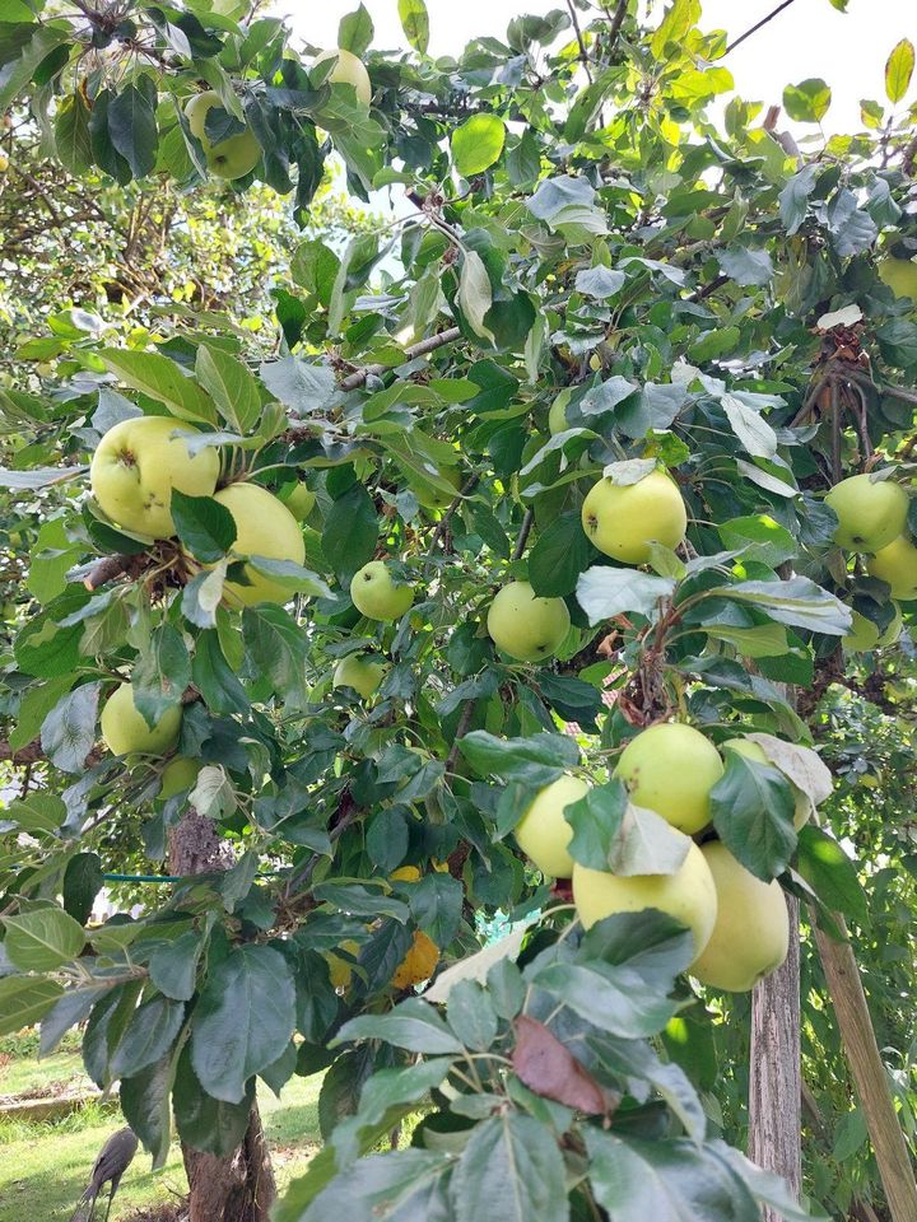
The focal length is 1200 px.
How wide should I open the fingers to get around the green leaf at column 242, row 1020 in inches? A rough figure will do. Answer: 2
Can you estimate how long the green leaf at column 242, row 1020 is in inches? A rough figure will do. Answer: 4
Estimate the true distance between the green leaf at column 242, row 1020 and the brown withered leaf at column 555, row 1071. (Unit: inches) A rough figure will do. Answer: 10
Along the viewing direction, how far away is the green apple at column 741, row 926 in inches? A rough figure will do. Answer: 25
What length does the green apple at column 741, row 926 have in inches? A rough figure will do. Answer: 3
